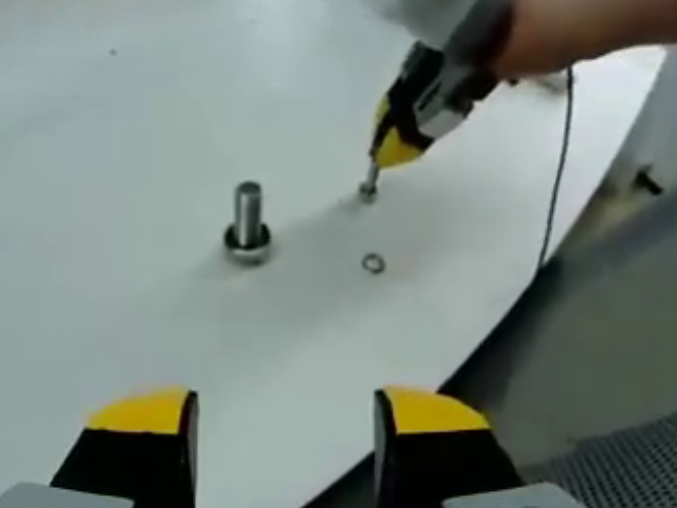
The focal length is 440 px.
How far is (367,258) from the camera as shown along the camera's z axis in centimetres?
35.9

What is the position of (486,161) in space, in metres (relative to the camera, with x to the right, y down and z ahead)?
(0.174, -0.102, 0.478)

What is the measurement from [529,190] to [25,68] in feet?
2.295

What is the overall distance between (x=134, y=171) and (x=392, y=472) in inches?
14.90

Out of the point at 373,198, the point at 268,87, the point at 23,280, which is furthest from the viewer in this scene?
the point at 268,87

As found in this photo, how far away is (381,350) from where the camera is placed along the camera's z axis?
1.005 feet

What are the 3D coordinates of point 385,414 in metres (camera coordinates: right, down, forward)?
(0.012, 0.039, 0.101)

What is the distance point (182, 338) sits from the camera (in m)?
0.283

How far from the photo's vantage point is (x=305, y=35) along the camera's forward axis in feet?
2.070

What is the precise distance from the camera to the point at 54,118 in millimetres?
408

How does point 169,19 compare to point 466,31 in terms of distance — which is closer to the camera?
point 466,31

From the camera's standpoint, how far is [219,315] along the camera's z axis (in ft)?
0.988

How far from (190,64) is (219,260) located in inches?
13.24

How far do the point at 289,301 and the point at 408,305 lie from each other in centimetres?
9.2

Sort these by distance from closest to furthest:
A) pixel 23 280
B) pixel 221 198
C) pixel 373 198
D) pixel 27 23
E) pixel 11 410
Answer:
pixel 11 410
pixel 23 280
pixel 221 198
pixel 373 198
pixel 27 23

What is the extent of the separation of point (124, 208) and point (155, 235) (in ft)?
0.147

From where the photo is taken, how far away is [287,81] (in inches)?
20.55

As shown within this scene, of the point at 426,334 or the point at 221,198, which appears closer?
the point at 426,334

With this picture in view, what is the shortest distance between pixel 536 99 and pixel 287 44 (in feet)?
1.342

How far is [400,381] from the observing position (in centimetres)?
29.4

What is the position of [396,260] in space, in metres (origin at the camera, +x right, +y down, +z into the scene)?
(0.048, 0.006, 0.362)

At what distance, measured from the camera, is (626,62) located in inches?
37.11

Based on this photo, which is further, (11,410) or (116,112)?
(116,112)
